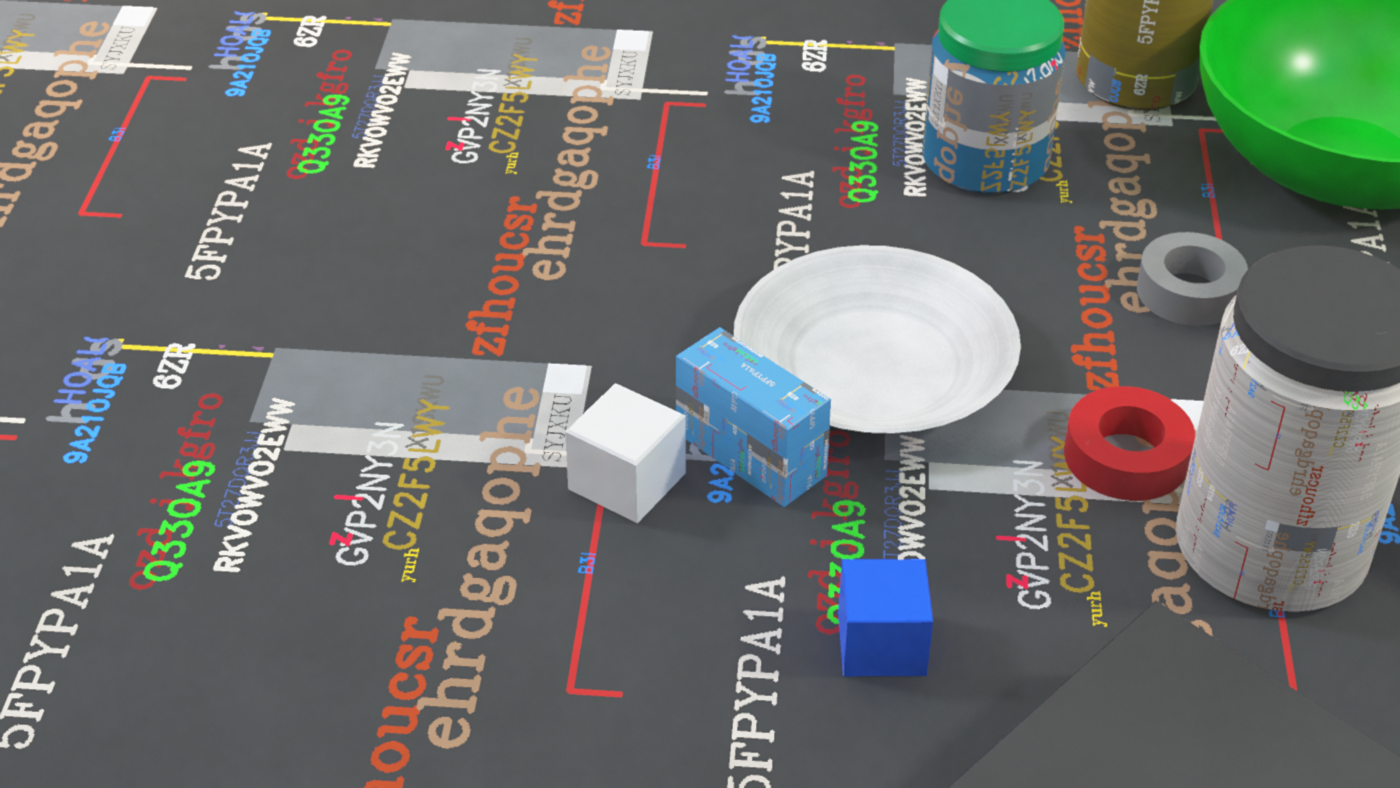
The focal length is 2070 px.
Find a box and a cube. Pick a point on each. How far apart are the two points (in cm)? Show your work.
Box: at (753, 416), depth ≈ 96.4 cm
Cube: at (626, 452), depth ≈ 95.4 cm
Offset across the image ≈ 6.1 cm
Depth offset = 96.4 - 95.4 = 1.0 cm
Total distance = sqrt(offset across the image^2 + depth offset^2) = sqrt(6.1^2 + 1.0^2) = 6.2 cm
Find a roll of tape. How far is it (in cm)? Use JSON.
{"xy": [1195, 261], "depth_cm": 110.9}
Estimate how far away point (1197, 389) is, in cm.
104.7
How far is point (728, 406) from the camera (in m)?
0.976
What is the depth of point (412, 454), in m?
1.010
